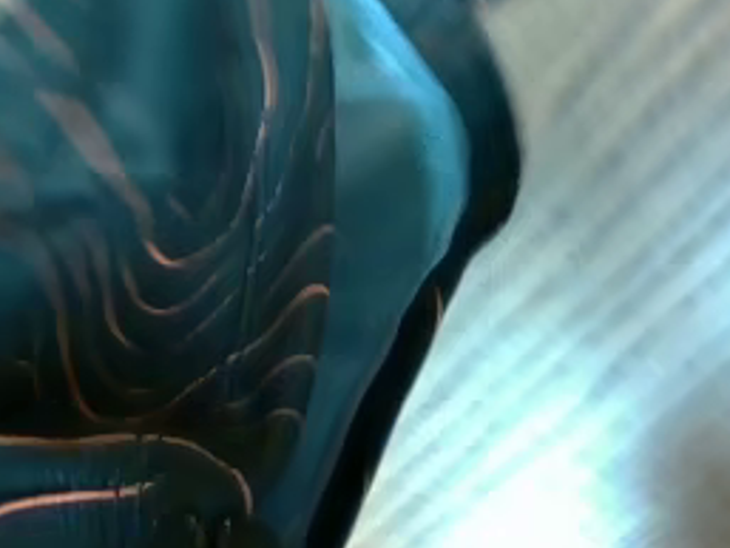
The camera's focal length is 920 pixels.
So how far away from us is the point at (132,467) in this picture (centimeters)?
28.0 cm
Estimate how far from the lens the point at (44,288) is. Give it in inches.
10.3 in
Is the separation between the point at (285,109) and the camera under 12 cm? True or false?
False
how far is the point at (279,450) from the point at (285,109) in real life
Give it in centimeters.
10.0 cm
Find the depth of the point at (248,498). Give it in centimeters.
27.8 cm
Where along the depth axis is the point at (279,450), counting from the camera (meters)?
0.272 m
